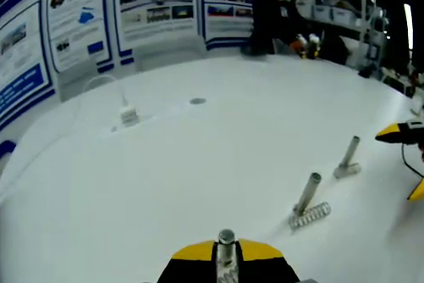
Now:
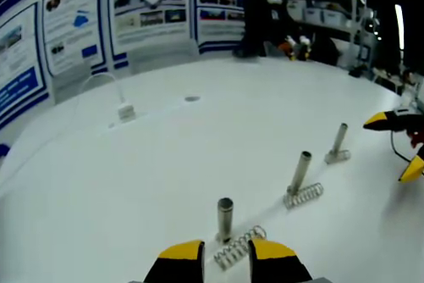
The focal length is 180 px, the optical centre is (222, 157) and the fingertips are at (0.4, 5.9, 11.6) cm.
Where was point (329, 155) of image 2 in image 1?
[339, 169]
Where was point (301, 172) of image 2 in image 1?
[309, 193]
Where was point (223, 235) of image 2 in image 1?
[224, 259]
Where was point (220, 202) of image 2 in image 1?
[221, 233]
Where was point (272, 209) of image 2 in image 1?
[276, 229]
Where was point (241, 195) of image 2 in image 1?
[246, 210]
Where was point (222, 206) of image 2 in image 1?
[223, 238]
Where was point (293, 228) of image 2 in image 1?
[299, 249]
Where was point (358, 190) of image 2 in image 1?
[366, 207]
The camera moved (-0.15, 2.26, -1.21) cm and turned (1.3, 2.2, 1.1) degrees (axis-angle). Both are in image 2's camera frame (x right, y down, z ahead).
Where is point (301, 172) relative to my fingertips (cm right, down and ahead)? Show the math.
Match in image 1: (309, 193)
Lens distortion: too large to triangulate
Depth by eye ≈ 17.8 cm
Right of the camera ≈ 8.4 cm
Down from the camera ≈ 1.6 cm
Offset = (right, down, depth) - fingertips = (8.4, 1.6, 17.8) - (0.4, 5.9, 11.6) = (8.0, -4.3, 6.2) cm
If I closed now, would that point be between the fingertips? no
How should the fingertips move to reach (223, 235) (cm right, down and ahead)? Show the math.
Match in image 1: (224, 259)
Lens distortion: too large to triangulate
Depth by eye ≈ 14.8 cm
Right of the camera ≈ 0.1 cm
Down from the camera ≈ 6.9 cm
Offset = (right, down, depth) - fingertips = (0.1, 6.9, 14.8) - (0.4, 5.9, 11.6) = (-0.3, 1.0, 3.2) cm
If I closed now, would that point be between the fingertips? no
